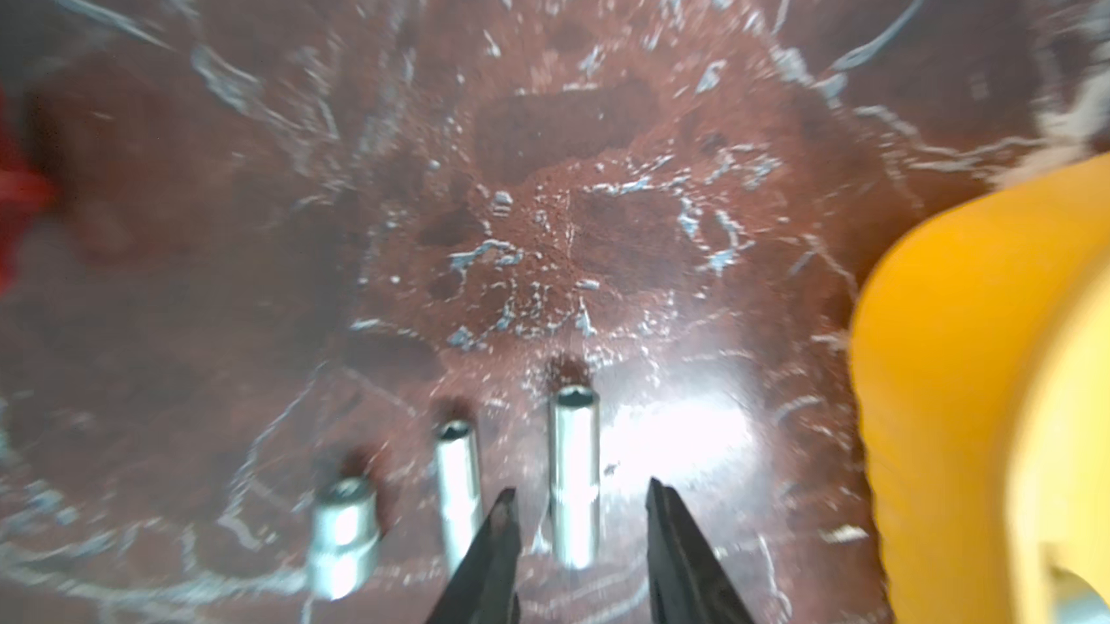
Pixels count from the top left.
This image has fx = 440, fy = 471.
How wide is the long socket, so I know how far to open the claw?
Something like 0.6 inches.
which one closer to camera, the long socket or the box?
The box is in front.
